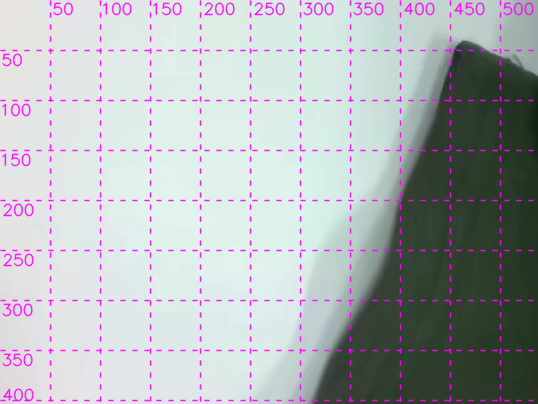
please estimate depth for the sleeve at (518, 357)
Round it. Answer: roughly 9 in
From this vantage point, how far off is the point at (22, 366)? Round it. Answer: roughly 7 in
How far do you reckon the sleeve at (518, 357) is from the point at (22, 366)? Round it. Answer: roughly 5 in
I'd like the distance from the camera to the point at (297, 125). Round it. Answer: roughly 9 in
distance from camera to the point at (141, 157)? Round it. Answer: roughly 8 in
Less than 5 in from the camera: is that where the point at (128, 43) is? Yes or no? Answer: no
